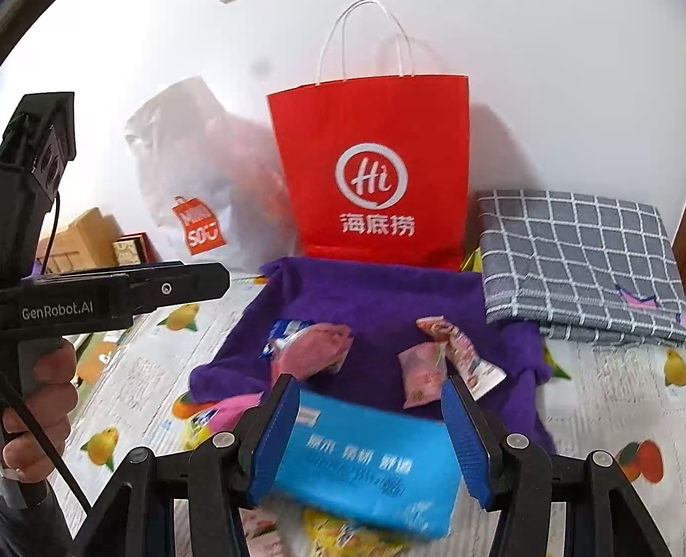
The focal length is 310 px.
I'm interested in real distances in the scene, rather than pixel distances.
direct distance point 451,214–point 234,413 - 31.3cm
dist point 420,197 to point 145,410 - 43.2cm
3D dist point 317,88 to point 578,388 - 43.6cm
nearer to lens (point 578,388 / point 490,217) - point 578,388
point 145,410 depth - 30.5cm
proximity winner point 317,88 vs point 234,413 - point 234,413
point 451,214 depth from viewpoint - 34.1cm
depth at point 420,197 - 34.0cm
